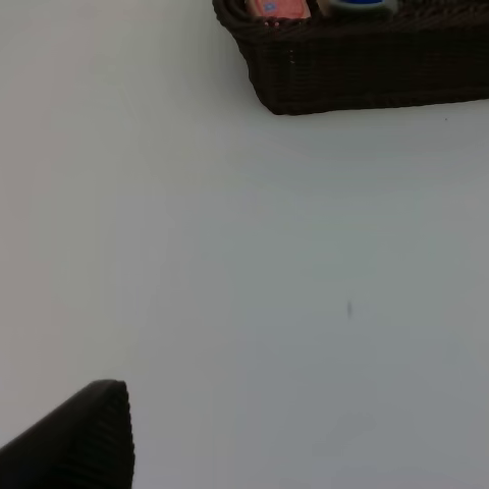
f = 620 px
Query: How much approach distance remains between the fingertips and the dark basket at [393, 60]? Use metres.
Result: 0.392 metres more.
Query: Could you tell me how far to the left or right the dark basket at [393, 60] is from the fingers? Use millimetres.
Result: 58 millimetres to the right, more or less.
